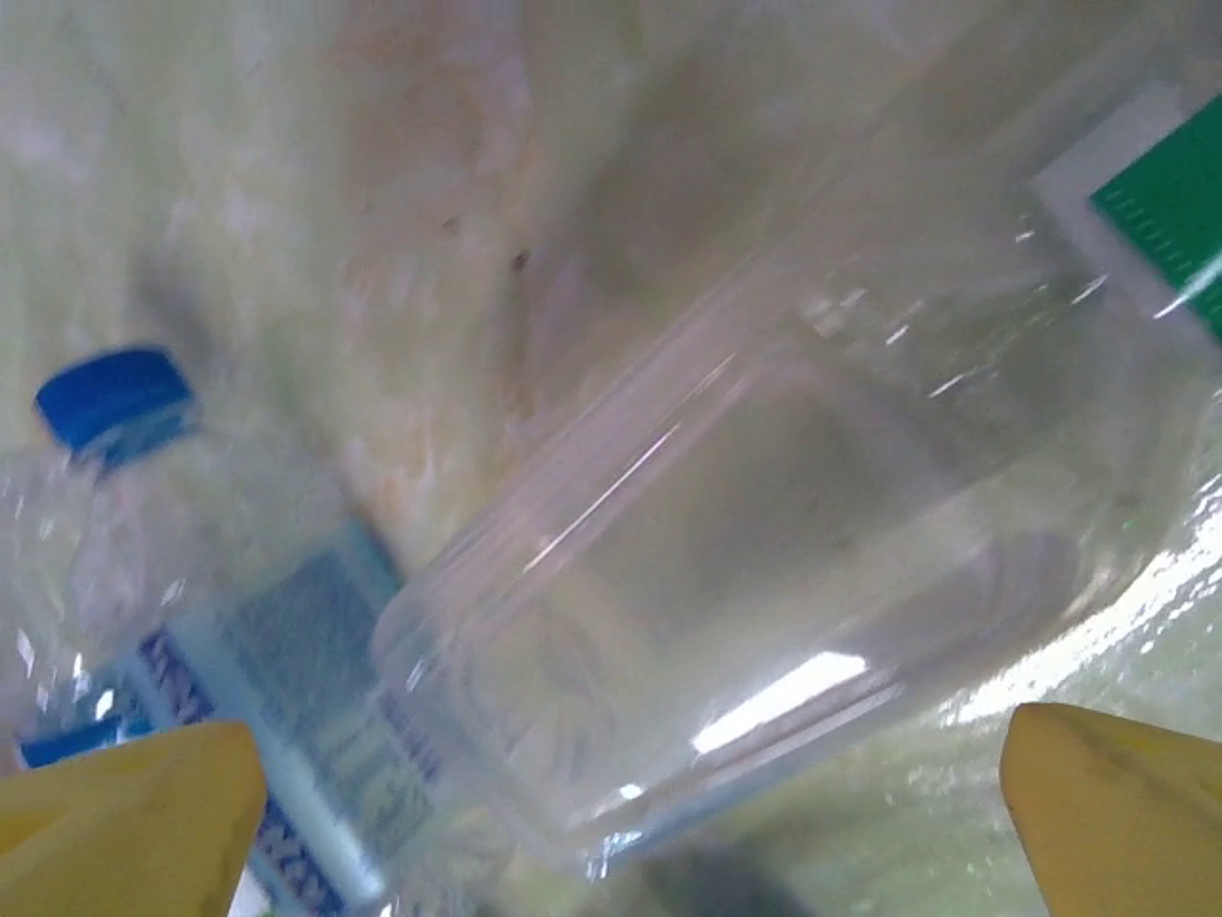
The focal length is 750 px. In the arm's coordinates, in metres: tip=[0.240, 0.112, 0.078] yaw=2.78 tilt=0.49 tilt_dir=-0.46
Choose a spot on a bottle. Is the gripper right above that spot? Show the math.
Bottle: at (214, 581)
Going straight down, the gripper lands at: (785, 527)
Offset right in the image: about -0.113 m
Offset up in the image: about -0.015 m
Image right, in the arm's axes = (cos(yaw), sin(yaw)) = (cos(2.78), sin(2.78)) = (-0.935, 0.354)
Image up, in the arm's axes = (-sin(yaw), cos(yaw)) = (-0.354, -0.935)
Move = offset right * image right + offset up * image up = -0.113 * (-0.935, 0.354) + (-0.015) * (-0.354, -0.935) = (0.111, -0.026) m
Goal = tip + move = (0.240, 0.112) + (0.111, -0.026) = (0.351, 0.086) m
Length of the move = sqrt(0.111^2 + (-0.026)^2) = 0.114 m
Lined up (within 0.02 m)? 0.114 >= 0.02, so no
